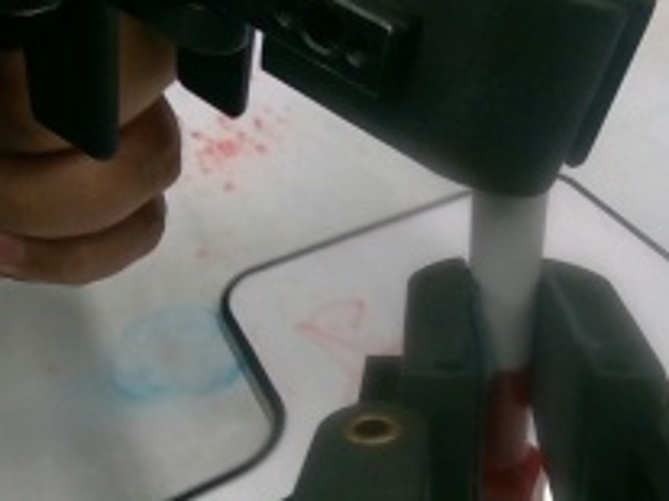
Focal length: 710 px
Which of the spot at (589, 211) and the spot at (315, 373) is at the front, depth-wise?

the spot at (315, 373)

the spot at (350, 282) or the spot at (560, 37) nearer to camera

the spot at (560, 37)

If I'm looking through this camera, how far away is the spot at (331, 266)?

0.274 meters

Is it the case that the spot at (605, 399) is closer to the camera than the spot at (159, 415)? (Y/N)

Y

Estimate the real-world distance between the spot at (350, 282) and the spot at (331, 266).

0.013 meters

